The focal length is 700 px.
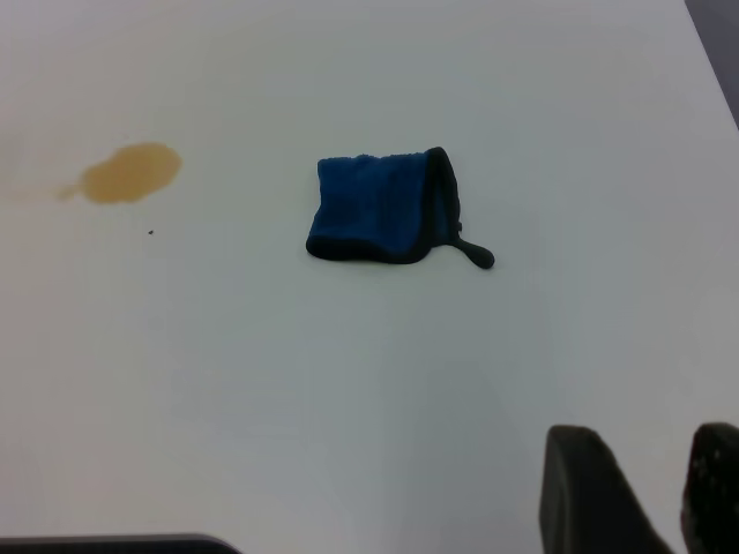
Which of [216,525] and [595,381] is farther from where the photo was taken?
[595,381]

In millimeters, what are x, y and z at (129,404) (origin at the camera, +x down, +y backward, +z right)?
(87, -502, -166)

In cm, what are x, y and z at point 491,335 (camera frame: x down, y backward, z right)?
(3.9, -52.5, 9.6)

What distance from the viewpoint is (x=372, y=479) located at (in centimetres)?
46.8

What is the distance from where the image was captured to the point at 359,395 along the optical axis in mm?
502

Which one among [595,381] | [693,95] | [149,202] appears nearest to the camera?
[595,381]

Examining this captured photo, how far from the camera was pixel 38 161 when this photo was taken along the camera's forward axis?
63.1cm

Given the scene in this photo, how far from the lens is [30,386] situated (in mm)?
512

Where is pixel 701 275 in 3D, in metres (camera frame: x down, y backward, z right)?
(-0.006, -0.550, 0.263)

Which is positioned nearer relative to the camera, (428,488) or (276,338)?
(428,488)

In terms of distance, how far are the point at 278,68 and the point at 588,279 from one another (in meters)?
0.361

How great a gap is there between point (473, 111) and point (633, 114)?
0.472ft

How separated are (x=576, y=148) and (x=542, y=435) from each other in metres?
0.275

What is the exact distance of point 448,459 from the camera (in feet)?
1.555

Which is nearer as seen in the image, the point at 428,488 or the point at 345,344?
the point at 428,488

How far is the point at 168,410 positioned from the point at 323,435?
113mm

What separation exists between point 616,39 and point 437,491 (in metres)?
0.492

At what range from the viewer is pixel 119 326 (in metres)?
0.537

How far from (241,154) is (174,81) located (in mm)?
120

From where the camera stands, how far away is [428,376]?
1.667 feet

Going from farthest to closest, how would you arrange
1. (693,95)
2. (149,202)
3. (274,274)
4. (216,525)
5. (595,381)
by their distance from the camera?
(693,95) → (149,202) → (274,274) → (595,381) → (216,525)

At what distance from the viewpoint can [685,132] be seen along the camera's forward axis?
2.078ft

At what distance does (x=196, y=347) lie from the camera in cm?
52.6
